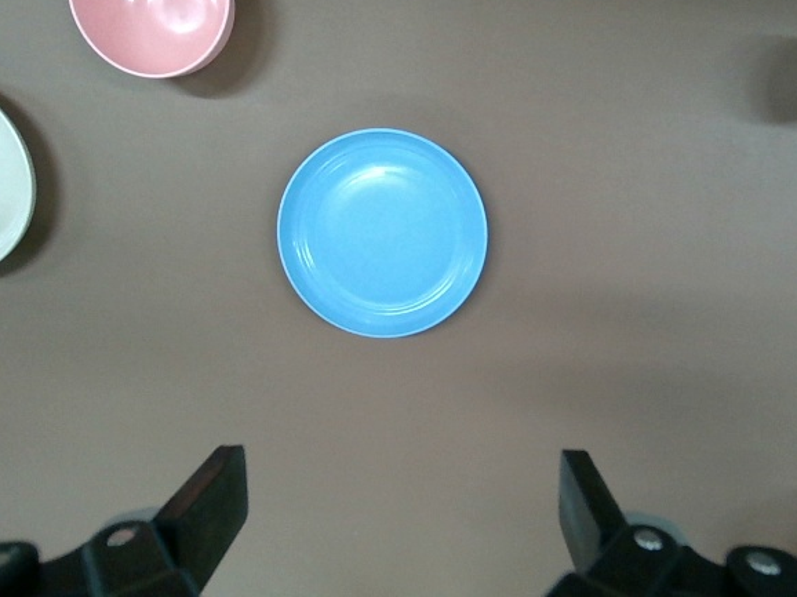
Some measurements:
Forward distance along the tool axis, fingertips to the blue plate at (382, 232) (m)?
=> 0.368 metres
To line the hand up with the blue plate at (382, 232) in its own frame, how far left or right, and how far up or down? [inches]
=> 1.8 inches left and 2.1 inches up
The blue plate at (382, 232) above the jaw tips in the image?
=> yes
